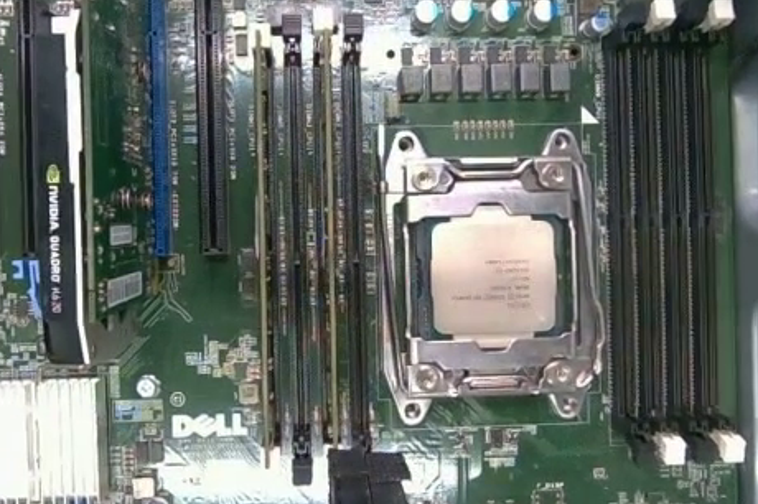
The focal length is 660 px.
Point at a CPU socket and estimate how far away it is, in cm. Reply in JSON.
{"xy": [493, 312], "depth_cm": 22.5}
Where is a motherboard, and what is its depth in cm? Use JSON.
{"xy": [290, 162], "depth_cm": 22.8}
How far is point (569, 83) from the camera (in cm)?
23.2
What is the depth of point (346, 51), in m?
0.227
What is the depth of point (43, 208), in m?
0.159
